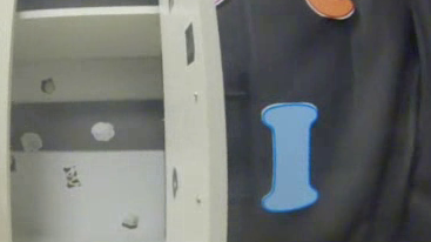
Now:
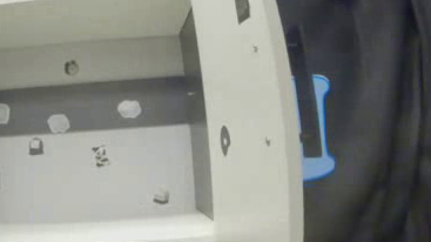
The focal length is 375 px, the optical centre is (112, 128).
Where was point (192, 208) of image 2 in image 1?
[158, 235]
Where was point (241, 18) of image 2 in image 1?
[190, 55]
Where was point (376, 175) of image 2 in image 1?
[360, 209]
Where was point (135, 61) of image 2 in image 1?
[112, 82]
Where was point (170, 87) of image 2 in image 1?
[145, 111]
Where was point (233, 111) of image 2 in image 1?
[181, 152]
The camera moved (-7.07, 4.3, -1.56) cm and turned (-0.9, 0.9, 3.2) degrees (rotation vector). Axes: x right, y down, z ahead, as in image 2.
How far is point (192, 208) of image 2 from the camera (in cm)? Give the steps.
Same point in image 1: (158, 235)
Lens distortion: too large to triangulate
Depth by eye ≈ 78.6 cm
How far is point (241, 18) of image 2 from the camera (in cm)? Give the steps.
Same point in image 1: (190, 55)
Lens distortion: too large to triangulate
Depth by eye ≈ 36.3 cm
